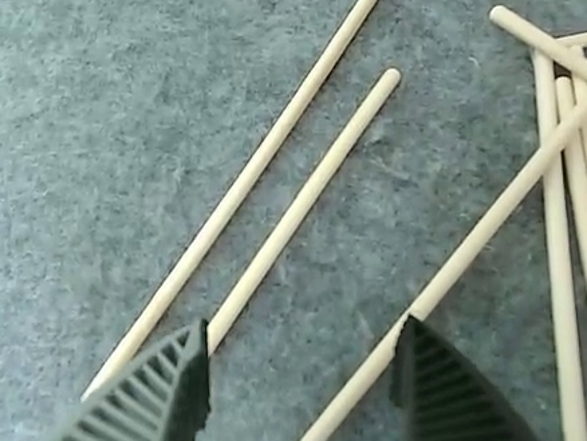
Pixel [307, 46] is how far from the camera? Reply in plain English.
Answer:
About 223 mm.
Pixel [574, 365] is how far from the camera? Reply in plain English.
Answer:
About 177 mm.
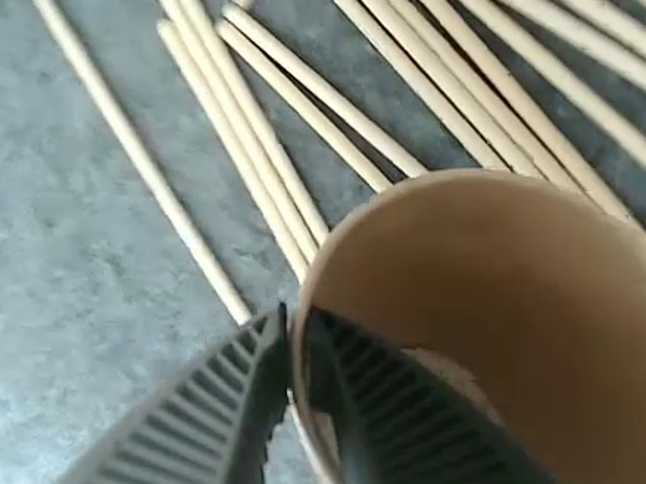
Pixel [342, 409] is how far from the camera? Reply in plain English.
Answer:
About 103 mm.
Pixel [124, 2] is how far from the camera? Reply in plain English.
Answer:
About 234 mm.
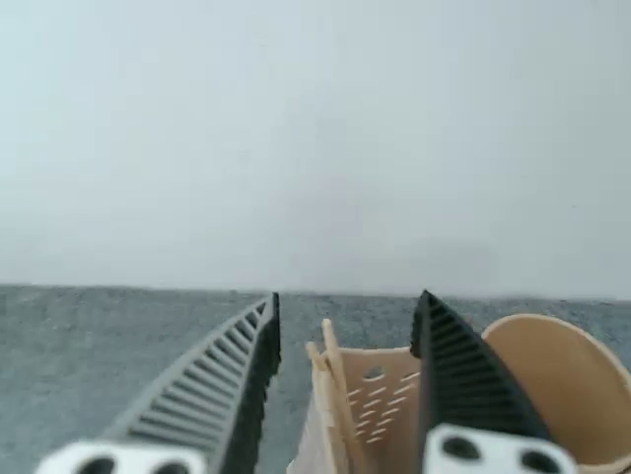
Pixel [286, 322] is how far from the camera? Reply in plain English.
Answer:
About 423 mm.
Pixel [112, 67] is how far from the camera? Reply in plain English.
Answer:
About 260 mm.
